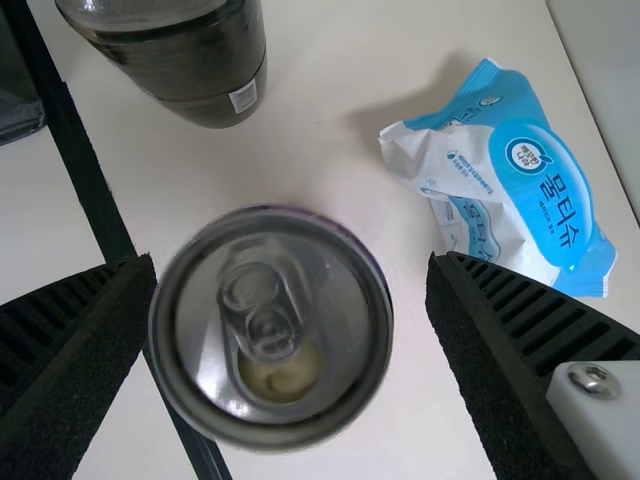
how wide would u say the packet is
8.3 cm
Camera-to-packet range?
17.9 cm
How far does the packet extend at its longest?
13.2 cm
